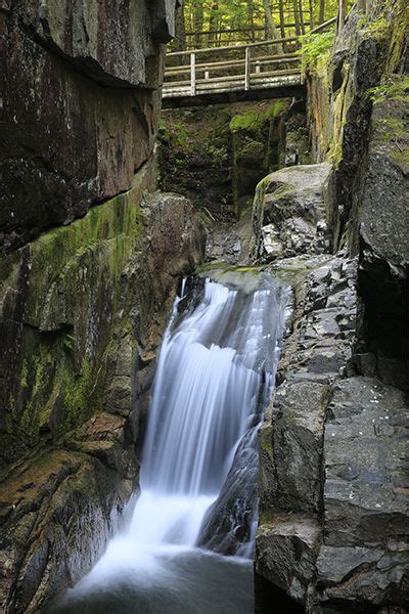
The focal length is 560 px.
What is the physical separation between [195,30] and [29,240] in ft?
74.4

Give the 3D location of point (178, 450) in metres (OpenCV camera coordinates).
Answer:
(-0.38, 2.10, 8.27)

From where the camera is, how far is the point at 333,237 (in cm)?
1060

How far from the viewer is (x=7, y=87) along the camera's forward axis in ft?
17.9

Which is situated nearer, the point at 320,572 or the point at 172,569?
the point at 320,572

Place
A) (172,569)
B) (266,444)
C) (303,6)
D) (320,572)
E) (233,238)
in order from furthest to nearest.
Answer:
(303,6) → (233,238) → (172,569) → (266,444) → (320,572)

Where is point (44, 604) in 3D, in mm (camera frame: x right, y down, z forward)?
(-1526, 2833, 5383)

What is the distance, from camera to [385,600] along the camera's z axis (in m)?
3.82

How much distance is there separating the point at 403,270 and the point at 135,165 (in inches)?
247

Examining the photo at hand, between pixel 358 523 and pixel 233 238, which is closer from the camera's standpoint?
pixel 358 523

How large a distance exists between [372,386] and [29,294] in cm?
372

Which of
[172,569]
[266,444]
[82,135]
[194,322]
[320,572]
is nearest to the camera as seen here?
[320,572]

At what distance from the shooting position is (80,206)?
7426 mm

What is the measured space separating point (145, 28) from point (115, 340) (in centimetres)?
470

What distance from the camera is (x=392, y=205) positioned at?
4.51 metres

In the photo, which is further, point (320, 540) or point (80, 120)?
point (80, 120)

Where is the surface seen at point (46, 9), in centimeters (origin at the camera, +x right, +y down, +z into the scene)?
(-163, -306, 582)

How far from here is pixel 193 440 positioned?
8.21 metres

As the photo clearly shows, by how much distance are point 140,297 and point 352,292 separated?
3.51m

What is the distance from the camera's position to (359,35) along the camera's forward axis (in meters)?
8.24

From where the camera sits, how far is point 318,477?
4.57m

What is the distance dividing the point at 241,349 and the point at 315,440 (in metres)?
4.34

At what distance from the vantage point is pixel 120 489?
24.0ft
